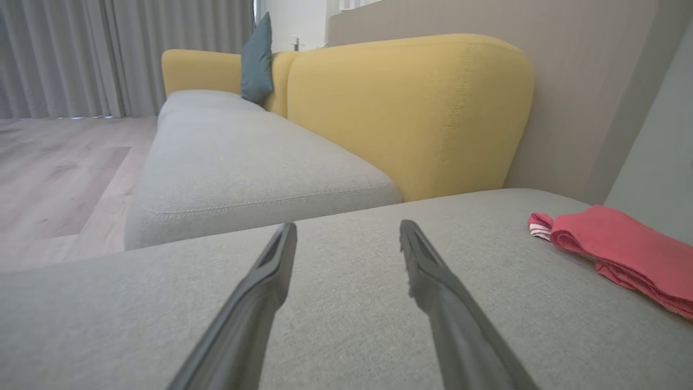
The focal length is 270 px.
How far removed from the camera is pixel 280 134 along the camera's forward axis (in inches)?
33.84

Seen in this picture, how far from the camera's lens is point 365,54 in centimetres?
81.7

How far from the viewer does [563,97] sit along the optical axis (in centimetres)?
63.4

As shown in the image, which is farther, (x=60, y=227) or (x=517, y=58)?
(x=60, y=227)

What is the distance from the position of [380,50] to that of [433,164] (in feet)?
1.289

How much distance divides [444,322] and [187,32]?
3.728 meters

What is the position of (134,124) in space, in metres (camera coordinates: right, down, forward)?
(-2.012, -0.784, 2.433)

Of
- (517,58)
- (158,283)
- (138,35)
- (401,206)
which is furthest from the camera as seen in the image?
(138,35)

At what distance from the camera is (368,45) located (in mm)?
838

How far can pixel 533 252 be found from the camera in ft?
1.015

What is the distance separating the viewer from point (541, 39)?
2.146 feet

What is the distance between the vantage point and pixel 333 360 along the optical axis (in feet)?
0.558

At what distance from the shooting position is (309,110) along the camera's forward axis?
1.174m

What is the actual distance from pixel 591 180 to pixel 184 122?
1222 mm

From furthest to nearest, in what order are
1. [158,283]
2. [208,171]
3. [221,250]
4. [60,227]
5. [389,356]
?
1. [60,227]
2. [208,171]
3. [221,250]
4. [158,283]
5. [389,356]

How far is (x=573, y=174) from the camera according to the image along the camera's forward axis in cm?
64.2

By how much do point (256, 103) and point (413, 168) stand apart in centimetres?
146.1

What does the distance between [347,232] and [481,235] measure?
0.561 ft

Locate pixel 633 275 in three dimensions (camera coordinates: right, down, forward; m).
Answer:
(0.292, 0.070, 0.255)

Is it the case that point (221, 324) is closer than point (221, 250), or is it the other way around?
point (221, 324)

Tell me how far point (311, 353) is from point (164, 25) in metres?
3.679

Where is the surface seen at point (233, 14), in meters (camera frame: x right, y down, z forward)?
(-1.276, -2.154, 2.883)

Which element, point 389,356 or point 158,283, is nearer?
point 389,356
